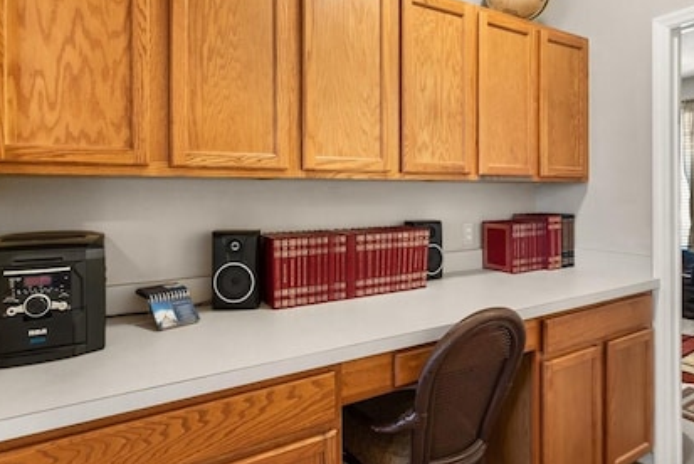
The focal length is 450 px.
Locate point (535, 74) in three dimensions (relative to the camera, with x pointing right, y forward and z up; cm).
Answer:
(93, 223, 79)

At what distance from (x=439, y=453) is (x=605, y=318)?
3.51ft

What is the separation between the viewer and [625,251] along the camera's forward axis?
7.96 feet

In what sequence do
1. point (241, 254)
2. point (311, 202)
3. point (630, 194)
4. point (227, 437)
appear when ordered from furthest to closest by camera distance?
point (630, 194) → point (311, 202) → point (241, 254) → point (227, 437)

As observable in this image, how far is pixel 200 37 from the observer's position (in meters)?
1.35

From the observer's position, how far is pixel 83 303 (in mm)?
1171

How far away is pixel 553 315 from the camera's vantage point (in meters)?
1.81

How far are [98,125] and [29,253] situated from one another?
0.39m

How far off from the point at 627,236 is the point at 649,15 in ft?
3.64

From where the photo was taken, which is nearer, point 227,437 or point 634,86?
point 227,437

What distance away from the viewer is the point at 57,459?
2.99 ft

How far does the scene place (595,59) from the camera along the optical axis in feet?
8.06

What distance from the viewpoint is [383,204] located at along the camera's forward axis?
220cm

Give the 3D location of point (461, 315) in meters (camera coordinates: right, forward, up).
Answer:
(0.39, 1.60, -0.28)

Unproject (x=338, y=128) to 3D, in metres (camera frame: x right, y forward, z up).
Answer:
(-0.03, 1.65, 0.39)

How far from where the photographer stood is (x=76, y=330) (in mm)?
1171

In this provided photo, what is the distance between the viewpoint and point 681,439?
2.32 meters

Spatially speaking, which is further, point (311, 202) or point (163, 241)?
point (311, 202)

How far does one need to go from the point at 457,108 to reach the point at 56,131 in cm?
153

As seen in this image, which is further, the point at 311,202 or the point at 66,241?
the point at 311,202

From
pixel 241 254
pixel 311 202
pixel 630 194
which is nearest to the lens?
pixel 241 254

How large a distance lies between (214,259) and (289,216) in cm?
43

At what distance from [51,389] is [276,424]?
0.53 metres
